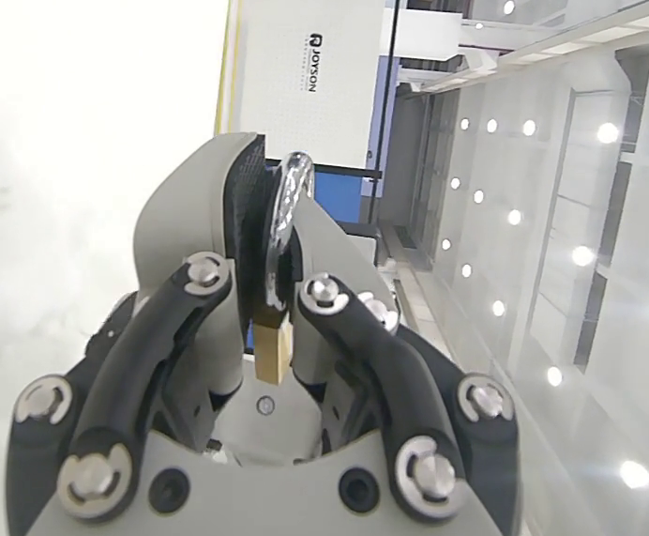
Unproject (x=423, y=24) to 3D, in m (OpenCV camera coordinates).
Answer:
(1.227, -2.905, 5.112)

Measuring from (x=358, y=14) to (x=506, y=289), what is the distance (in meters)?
4.70

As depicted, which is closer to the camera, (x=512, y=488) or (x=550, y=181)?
(x=512, y=488)

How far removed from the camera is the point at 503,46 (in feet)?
17.58

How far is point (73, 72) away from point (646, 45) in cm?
555.9

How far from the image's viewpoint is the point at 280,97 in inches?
109.78

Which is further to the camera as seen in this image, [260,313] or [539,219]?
[539,219]

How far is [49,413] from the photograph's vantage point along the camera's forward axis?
69 mm

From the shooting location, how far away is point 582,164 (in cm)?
509.5

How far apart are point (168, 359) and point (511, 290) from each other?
21.838 ft

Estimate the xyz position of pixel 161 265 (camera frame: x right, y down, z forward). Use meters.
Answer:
(-0.037, 0.000, 0.102)

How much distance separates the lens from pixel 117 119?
1.060ft

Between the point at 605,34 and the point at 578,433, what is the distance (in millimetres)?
4025

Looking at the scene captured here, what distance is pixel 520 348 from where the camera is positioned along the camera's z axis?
600.9 cm

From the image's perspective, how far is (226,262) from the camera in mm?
100

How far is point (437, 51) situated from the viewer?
529.9 cm

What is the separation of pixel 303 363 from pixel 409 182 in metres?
7.49

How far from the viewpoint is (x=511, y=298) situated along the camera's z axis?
20.526 ft

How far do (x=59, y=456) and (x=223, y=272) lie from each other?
1.63 inches

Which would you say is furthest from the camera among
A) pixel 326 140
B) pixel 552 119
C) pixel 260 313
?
pixel 552 119

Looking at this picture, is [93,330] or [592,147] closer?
[93,330]

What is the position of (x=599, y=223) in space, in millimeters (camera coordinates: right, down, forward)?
(2876, -464, 4919)

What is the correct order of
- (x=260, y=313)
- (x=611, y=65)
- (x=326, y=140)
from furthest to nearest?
(x=611, y=65), (x=326, y=140), (x=260, y=313)
